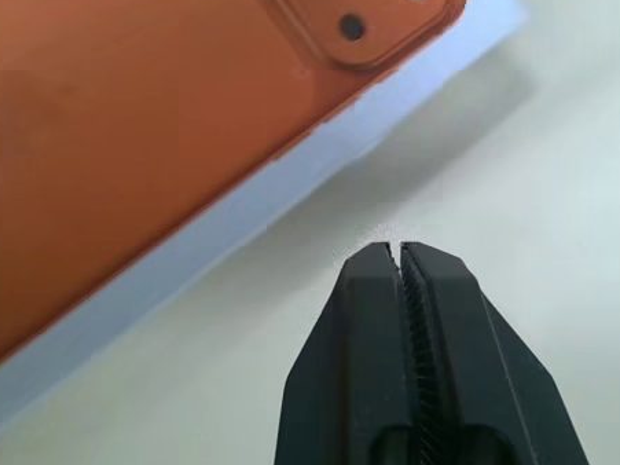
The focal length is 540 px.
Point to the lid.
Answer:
(121, 73)

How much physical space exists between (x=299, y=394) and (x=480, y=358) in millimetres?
22

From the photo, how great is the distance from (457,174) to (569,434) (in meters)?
0.09

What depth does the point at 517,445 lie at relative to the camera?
0.06 m

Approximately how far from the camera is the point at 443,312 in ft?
0.23

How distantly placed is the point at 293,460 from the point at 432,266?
36 mm

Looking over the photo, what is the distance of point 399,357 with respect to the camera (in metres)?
0.07

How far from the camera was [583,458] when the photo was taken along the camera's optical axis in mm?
57

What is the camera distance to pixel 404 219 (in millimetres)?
134

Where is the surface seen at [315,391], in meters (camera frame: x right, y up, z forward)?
(0.001, -0.019, 0.065)

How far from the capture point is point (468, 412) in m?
0.06

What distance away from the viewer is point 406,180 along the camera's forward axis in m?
0.14

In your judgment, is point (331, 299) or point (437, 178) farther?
point (437, 178)

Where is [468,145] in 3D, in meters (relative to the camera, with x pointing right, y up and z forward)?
(0.042, 0.023, 0.140)

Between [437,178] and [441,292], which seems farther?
[437,178]

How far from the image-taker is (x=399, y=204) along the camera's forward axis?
0.13 meters

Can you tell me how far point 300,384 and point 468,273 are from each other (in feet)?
0.10
